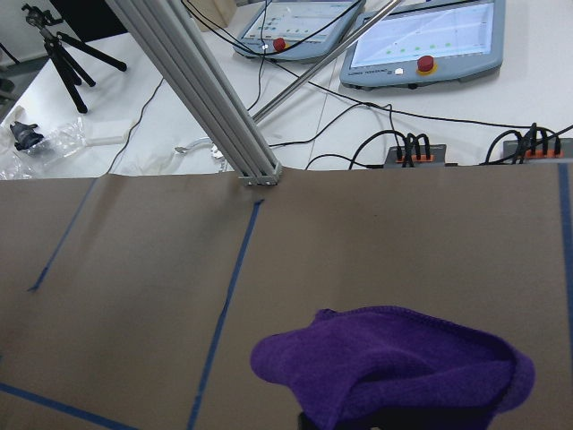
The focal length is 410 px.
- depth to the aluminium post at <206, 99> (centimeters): 51.3
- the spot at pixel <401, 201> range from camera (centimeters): 55.0
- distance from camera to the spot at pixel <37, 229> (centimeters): 82.7
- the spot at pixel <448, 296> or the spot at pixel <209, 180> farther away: spot at pixel <209, 180>
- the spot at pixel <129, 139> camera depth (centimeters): 106.7
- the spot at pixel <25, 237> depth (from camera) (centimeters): 82.8
